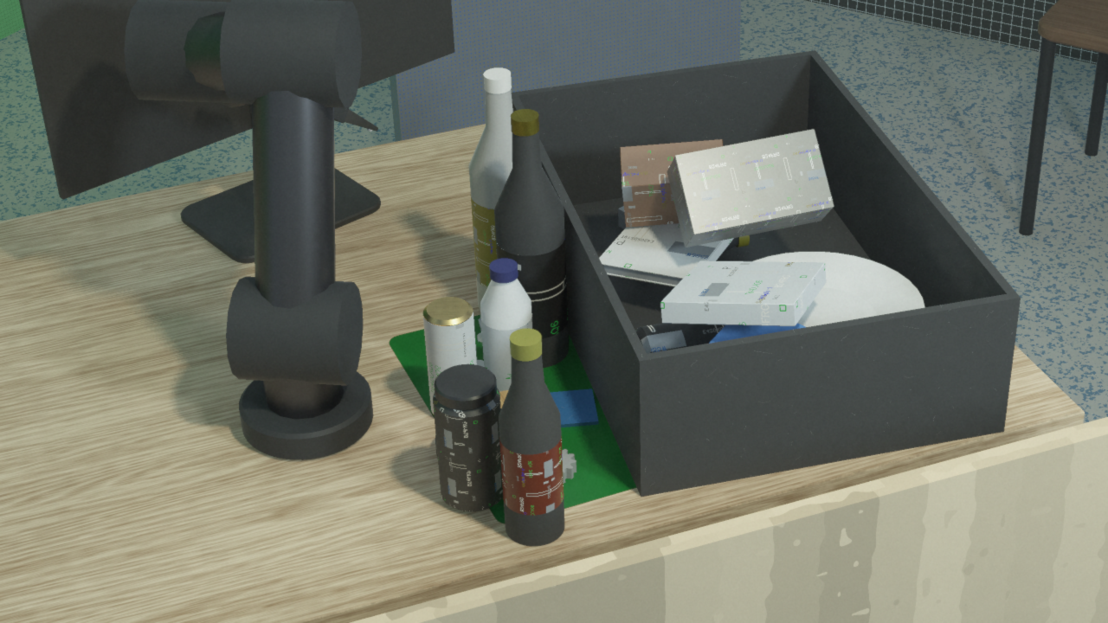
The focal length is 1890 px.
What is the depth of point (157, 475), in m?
1.99
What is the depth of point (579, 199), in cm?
242.1
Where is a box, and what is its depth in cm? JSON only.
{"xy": [744, 293], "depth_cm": 194.9}
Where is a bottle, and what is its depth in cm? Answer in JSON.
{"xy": [535, 236], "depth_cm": 203.1}
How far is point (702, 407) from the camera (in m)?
1.89
